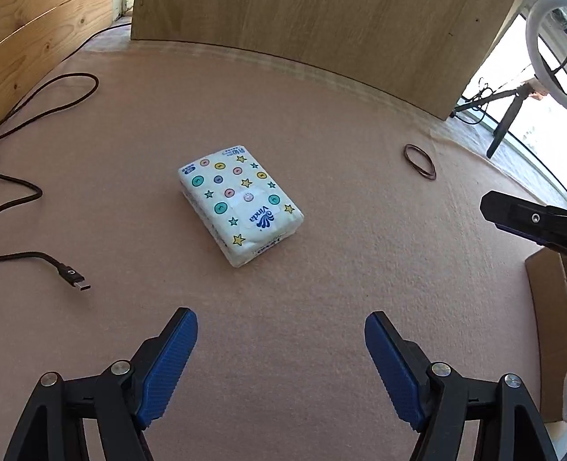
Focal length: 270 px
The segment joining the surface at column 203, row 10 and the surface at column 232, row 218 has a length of 334 mm.
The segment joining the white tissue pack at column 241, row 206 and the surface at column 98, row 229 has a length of 103 mm.
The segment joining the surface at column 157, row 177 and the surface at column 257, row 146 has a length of 91 mm.
